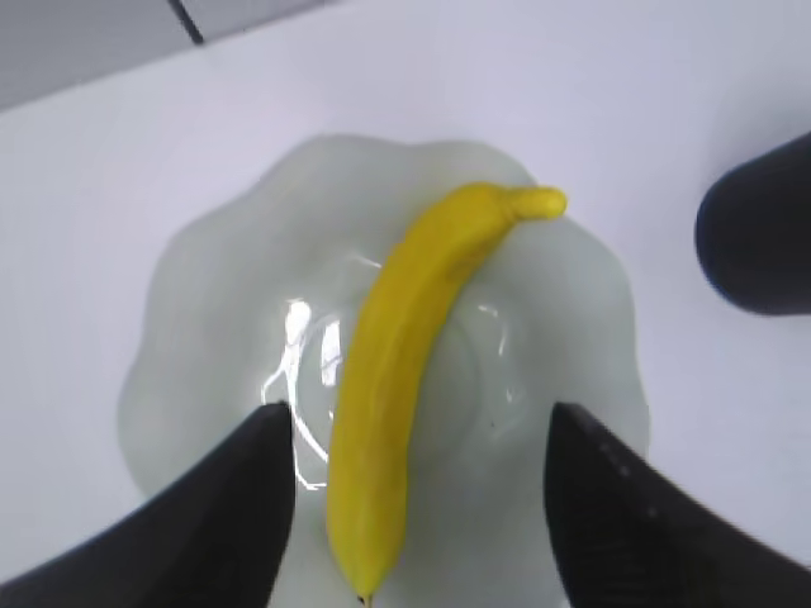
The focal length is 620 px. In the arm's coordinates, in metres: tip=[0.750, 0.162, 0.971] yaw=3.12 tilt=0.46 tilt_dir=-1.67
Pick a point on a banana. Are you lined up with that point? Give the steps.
Banana: at (399, 379)
Where the gripper would land: (398, 381)
Error right in the image: about 0.000 m
Error up in the image: about 0.001 m
Image right, in the arm's axes = (cos(yaw), sin(yaw)) = (cos(3.12), sin(3.12)) = (-1.000, 0.022)
Image up, in the arm's axes = (-sin(yaw), cos(yaw)) = (-0.022, -1.000)
Move = error right * image right + error up * image up = 0.000 * (-1.000, 0.022) + 0.001 * (-0.022, -1.000) = (0.000, -0.001) m
Target = tip + move = (0.750, 0.162) + (0.000, -0.001) = (0.750, 0.161) m
Distance to move = sqrt(0.000^2 + (-0.001)^2) = 0.001 m
Lined up (within 0.02 m)? 0.001 < 0.02, so yes
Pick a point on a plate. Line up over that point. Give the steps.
Plate: at (214, 318)
Where the gripper would land: (398, 381)
Error right in the image: about -0.084 m
Error up in the image: about 0.027 m
Image right, in the arm's axes = (cos(yaw), sin(yaw)) = (cos(3.12), sin(3.12)) = (-1.000, 0.022)
Image up, in the arm's axes = (-sin(yaw), cos(yaw)) = (-0.022, -1.000)
Move = error right * image right + error up * image up = -0.084 * (-1.000, 0.022) + 0.027 * (-0.022, -1.000) = (0.083, -0.029) m
Target = tip + move = (0.750, 0.162) + (0.083, -0.029) = (0.833, 0.133) m
Distance to move = sqrt(0.083^2 + (-0.029)^2) = 0.088 m
Lined up to begin with (within 0.02 m)? 0.088 >= 0.02, so no
